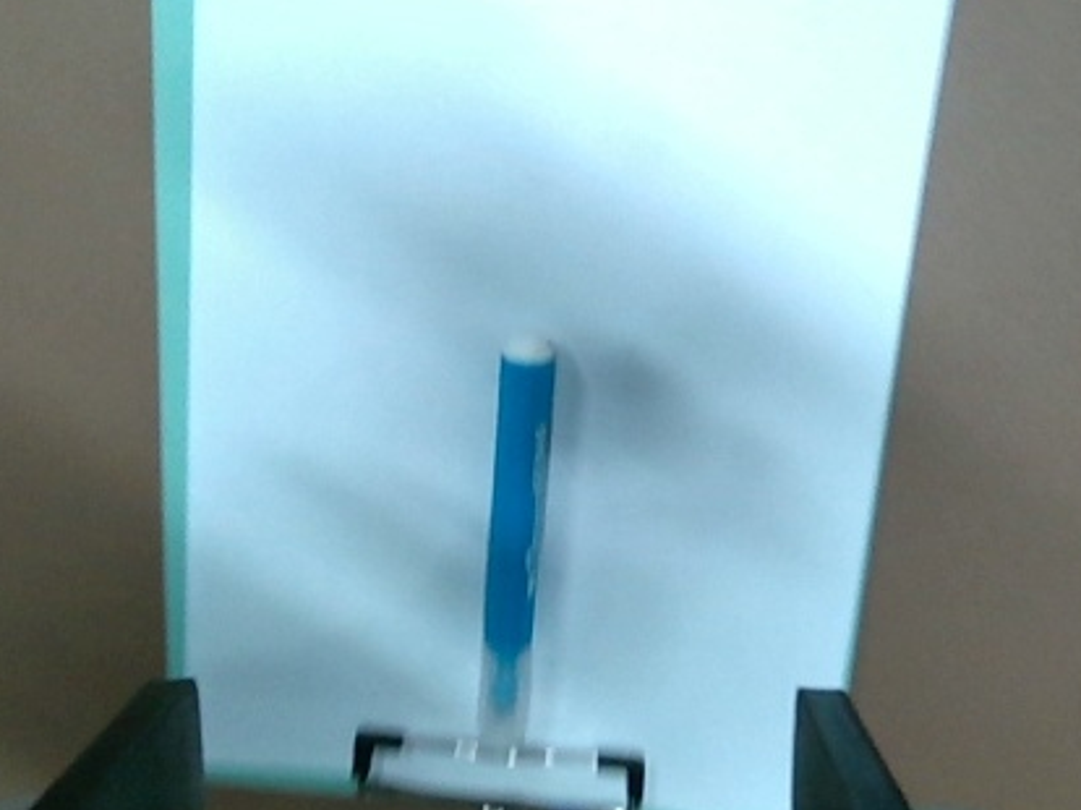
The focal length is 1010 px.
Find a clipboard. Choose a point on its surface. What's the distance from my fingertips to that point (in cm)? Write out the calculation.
Where the fingertips would meet: pixel (506, 712), depth: about 16.4 cm
Clipboard: pixel (554, 288), depth: about 29.7 cm
Forward = object depth - fingertip depth = 29.7 - 16.4 = 13.3 cm
Right of the fingertips: about 0.6 cm
Down from the fingertips: about -7.6 cm
Total distance = sqrt(forward^2 + right^2 + down^2) = sqrt(13.3^2 + 0.6^2 + (-7.6)^2) = 15.3 cm
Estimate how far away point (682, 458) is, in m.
0.31
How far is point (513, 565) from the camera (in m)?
0.31
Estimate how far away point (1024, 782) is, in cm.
32.5
